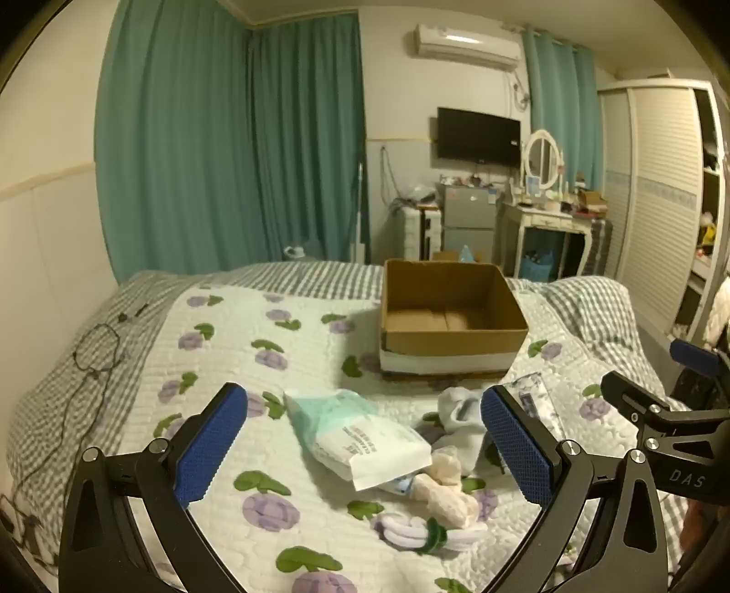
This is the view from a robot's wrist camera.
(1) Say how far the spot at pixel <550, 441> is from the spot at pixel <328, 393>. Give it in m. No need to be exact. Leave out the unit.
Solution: 0.34
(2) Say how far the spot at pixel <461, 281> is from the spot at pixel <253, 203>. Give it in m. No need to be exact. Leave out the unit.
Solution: 2.01
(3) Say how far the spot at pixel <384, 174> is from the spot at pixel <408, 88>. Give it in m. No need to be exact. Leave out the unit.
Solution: 0.78
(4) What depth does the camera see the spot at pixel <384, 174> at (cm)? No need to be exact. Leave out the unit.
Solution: 205
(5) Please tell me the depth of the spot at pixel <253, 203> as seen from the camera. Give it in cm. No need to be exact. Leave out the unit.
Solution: 203
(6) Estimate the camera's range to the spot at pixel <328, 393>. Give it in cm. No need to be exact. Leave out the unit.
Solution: 38
